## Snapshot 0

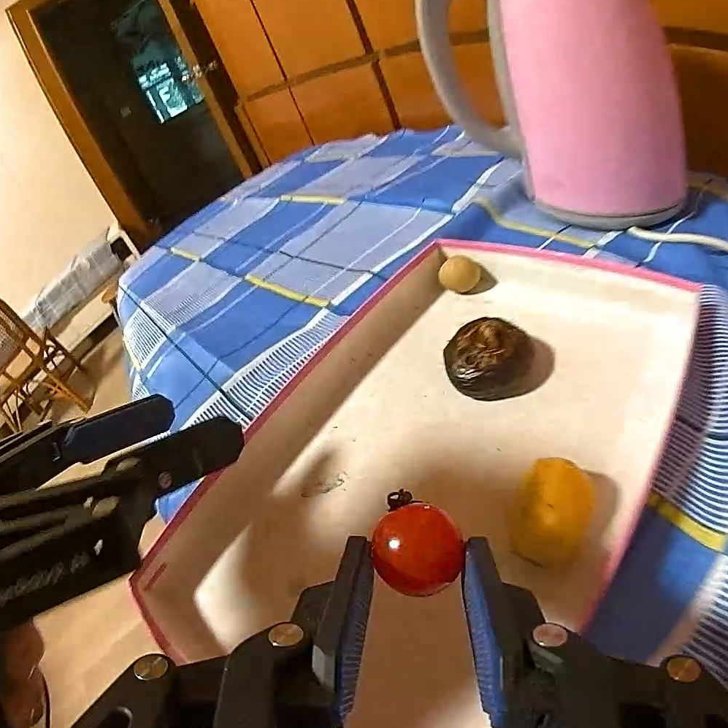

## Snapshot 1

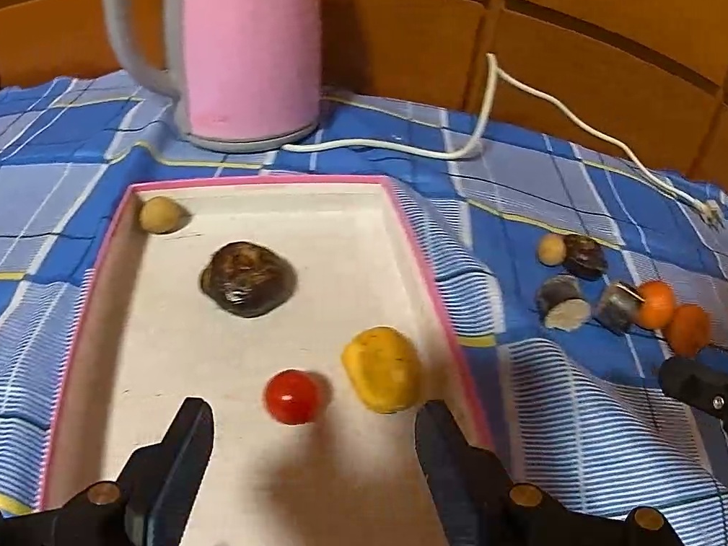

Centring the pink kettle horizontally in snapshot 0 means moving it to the left.
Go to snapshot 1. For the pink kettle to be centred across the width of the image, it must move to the right.
